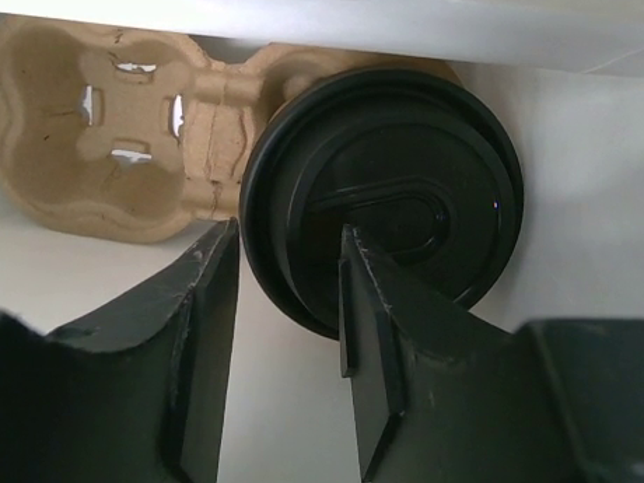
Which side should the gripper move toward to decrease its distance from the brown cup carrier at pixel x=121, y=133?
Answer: left
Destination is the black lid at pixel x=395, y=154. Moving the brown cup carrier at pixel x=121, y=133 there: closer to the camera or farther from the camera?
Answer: closer
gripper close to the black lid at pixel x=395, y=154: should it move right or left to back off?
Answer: left
